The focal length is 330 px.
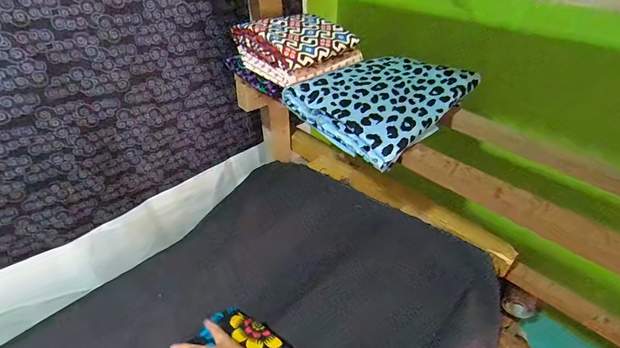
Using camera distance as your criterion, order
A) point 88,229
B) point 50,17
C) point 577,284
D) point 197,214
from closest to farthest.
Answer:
point 50,17, point 577,284, point 88,229, point 197,214

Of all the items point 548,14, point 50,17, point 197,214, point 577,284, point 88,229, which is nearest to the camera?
point 548,14

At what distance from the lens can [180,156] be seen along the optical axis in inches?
29.38

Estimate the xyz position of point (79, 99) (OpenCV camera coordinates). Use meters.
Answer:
(-0.382, -0.124, 0.554)

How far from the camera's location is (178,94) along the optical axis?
679 millimetres

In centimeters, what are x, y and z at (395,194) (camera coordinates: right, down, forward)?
(17.8, 4.4, 70.0)

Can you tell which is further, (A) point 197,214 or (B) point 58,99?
(A) point 197,214

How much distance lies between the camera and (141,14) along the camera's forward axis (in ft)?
1.867

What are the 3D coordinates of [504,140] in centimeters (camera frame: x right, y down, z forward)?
(28.6, -4.9, 49.2)

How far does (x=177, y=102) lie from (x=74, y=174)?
0.226 metres

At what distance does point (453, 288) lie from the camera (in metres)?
0.531

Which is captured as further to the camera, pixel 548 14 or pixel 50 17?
pixel 50 17

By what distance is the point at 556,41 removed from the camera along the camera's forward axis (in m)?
0.465

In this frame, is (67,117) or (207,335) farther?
(67,117)

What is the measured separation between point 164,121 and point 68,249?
31.7cm

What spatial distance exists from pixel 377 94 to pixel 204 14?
1.229ft

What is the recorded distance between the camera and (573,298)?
1.830 ft

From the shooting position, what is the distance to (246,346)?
0.444m

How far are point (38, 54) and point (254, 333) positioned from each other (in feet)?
1.670

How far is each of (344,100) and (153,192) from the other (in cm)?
48.6

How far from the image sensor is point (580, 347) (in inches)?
27.29

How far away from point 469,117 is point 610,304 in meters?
0.365

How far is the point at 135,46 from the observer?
0.584 meters
